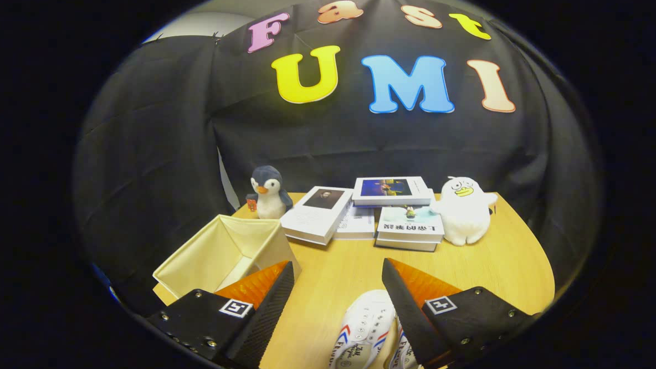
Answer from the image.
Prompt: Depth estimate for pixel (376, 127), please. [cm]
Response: 70.1

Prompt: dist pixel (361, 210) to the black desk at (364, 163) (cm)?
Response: No black desk in this image

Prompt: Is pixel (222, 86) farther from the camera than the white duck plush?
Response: Yes

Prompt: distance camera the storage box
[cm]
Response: 38.7

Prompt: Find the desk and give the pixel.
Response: (337, 263)

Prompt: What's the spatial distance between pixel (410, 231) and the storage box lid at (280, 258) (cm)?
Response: No storage box lid in this image

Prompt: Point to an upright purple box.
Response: Can't see any upright purple box

